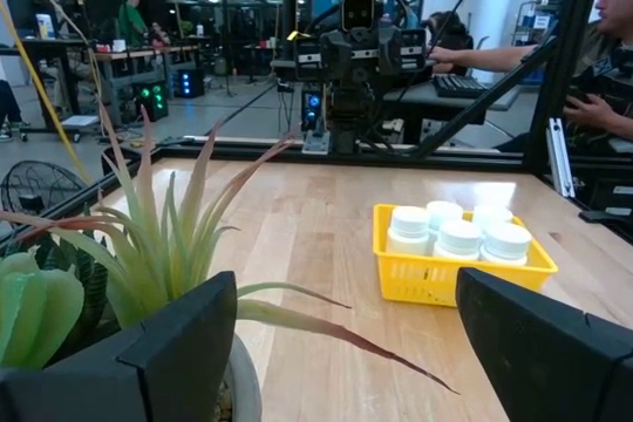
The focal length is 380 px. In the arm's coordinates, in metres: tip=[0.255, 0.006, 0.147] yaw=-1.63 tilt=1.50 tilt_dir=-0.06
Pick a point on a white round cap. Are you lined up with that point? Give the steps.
White round cap: at (444, 211)
Where the gripper would land if it went straight down: below the picture
Offset right in the picture ≈ 0.125 m
Offset up in the picture ≈ 0.248 m
Picture right, in the arm's axes = (cos(yaw), sin(yaw)) = (cos(-1.63), sin(-1.63)) = (-0.059, -0.998)
Picture up, in the arm's axes = (-sin(yaw), cos(yaw)) = (0.998, -0.059)
Move = offset right × picture right + offset up × picture up = 0.125 × (-0.059, -0.998) + 0.248 × (0.998, -0.059) = (0.240, -0.139) m
Goal = tip + move = (0.255, 0.006) + (0.240, -0.139) = (0.495, -0.133) m
Length of the move = √(0.240² + (-0.139)²) = 0.277 m
Lined up (within 0.02 m)? 0.277 ≥ 0.02, so no
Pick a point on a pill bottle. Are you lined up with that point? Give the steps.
Pill bottle: at (408, 226)
Where the gripper would land if it went straight down: below the picture
Offset right in the picture ≈ 0.086 m
Offset up in the picture ≈ 0.227 m
Picture right, in the arm's axes = (cos(yaw), sin(yaw)) = (cos(-1.63), sin(-1.63)) = (-0.059, -0.998)
Picture up, in the arm's axes = (-sin(yaw), cos(yaw)) = (0.998, -0.059)
Move = offset right × picture right + offset up × picture up = 0.086 × (-0.059, -0.998) + 0.227 × (0.998, -0.059) = (0.221, -0.099) m
Goal = tip + move = (0.255, 0.006) + (0.221, -0.099) = (0.476, -0.093) m
Length of the move = √(0.221² + (-0.099)²) = 0.242 m
Lined up (within 0.02 m)? 0.242 ≥ 0.02, so no
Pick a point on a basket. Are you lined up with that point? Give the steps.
Basket: at (416, 277)
Where the gripper would land if it went straight down: below the picture
Offset right in the picture ≈ 0.090 m
Offset up in the picture ≈ 0.198 m
Picture right, in the arm's axes = (cos(yaw), sin(yaw)) = (cos(-1.63), sin(-1.63)) = (-0.059, -0.998)
Picture up, in the arm's axes = (-sin(yaw), cos(yaw)) = (0.998, -0.059)
Move = offset right × picture right + offset up × picture up = 0.090 × (-0.059, -0.998) + 0.198 × (0.998, -0.059) = (0.192, -0.102) m
Goal = tip + move = (0.255, 0.006) + (0.192, -0.102) = (0.447, -0.096) m
Length of the move = √(0.192² + (-0.102)²) = 0.217 m
Lined up (within 0.02 m)? 0.217 ≥ 0.02, so no
